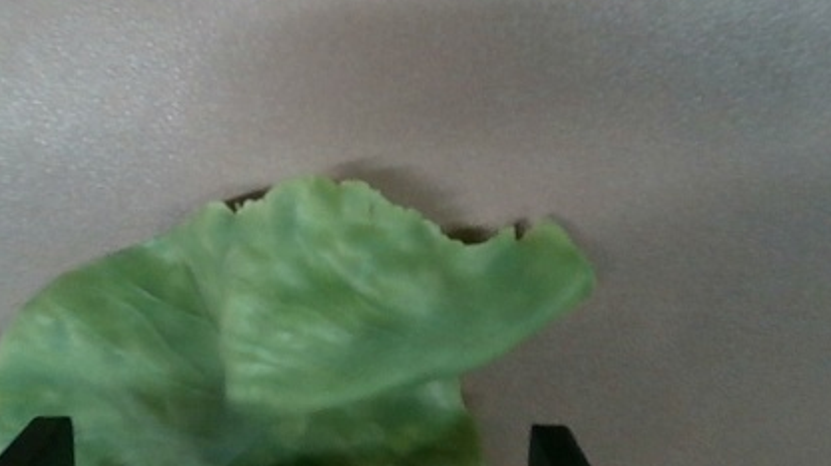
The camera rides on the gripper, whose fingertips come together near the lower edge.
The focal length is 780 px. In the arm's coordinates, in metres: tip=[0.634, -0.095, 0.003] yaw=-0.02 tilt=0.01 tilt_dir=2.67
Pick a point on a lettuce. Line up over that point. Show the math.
Lettuce: at (276, 411)
Going straight down, the gripper lands at: (302, 461)
Gap right in the picture ≈ -0.004 m
Gap up in the picture ≈ 0.017 m
Picture right, in the arm's axes = (cos(yaw), sin(yaw)) = (cos(-0.02), sin(-0.02)) = (1.000, -0.020)
Picture up, in the arm's axes = (-sin(yaw), cos(yaw)) = (0.020, 1.000)
Move = gap right · picture right + gap up · picture up = -0.004 · (1.000, -0.020) + 0.017 · (0.020, 1.000) = (-0.004, 0.017) m
New position = tip + move = (0.634, -0.095) + (-0.004, 0.017) = (0.630, -0.078) m
Length of the move = √((-0.004)² + 0.017²) = 0.017 m
Lined up before the move (within 0.02 m)? 0.017 < 0.02, so yes
